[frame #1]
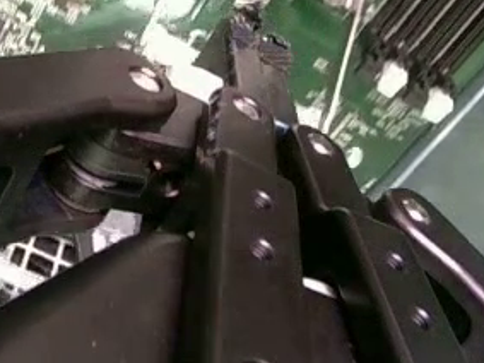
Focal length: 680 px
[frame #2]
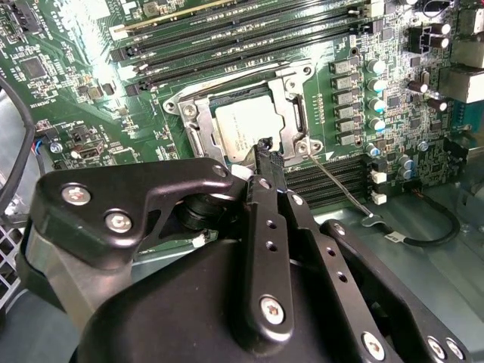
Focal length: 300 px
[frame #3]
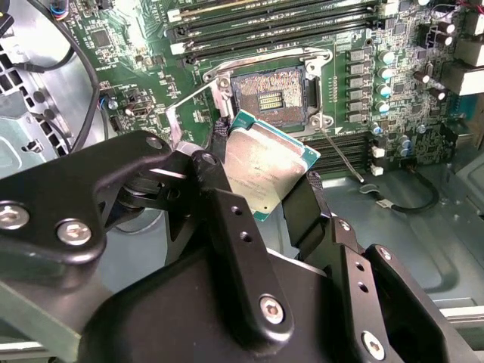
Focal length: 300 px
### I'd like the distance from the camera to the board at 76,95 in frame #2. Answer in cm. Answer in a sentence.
The distance between the camera and the board at 76,95 in frame #2 comes out to 19.4 cm.

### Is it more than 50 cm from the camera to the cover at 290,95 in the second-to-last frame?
no

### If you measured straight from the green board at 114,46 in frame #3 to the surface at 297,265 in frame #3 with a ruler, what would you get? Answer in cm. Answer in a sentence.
A string stretched from the green board at 114,46 in frame #3 to the surface at 297,265 in frame #3 would measure 22.4 cm.

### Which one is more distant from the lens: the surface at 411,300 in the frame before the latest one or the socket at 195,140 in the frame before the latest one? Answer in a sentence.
Measured from the camera, the farther of the surface at 411,300 in the frame before the latest one and the socket at 195,140 in the frame before the latest one is the socket at 195,140 in the frame before the latest one.

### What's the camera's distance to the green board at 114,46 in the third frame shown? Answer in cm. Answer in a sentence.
The distance between the camera and the green board at 114,46 in the third frame shown comes out to 23.0 cm.

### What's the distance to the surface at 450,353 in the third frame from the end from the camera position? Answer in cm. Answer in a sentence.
From the look of it, the surface at 450,353 in the third frame from the end is 8.7 cm from the camera.

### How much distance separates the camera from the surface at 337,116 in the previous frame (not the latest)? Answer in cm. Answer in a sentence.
The distance between the camera and the surface at 337,116 in the previous frame (not the latest) comes out to 21.1 cm.

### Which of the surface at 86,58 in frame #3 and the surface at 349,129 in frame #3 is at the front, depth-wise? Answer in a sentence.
Of the surface at 86,58 in frame #3 and the surface at 349,129 in frame #3, the lower depth value goes to the surface at 86,58 in frame #3.

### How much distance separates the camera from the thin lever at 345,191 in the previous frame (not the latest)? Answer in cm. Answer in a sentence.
Looking through the camera, the thin lever at 345,191 in the previous frame (not the latest) is about 23.6 cm away.

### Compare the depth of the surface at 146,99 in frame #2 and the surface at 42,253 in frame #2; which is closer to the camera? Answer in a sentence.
Weighing the surface at 146,99 in frame #2 against the surface at 42,253 in frame #2 for camera distance, the nearer is the surface at 42,253 in frame #2.

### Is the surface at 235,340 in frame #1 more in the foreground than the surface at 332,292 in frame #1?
yes

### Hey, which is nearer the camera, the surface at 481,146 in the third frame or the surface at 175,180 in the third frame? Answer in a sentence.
The surface at 481,146 in the third frame and the surface at 175,180 in the third frame differ in depth, and the closer of them is the surface at 175,180 in the third frame.

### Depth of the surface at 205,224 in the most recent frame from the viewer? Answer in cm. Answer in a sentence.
The camera is separated from the surface at 205,224 in the most recent frame by 9.0 cm.

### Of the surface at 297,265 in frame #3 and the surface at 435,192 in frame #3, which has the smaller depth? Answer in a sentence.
Of the surface at 297,265 in frame #3 and the surface at 435,192 in frame #3, the camera is closer to the surface at 297,265 in frame #3.

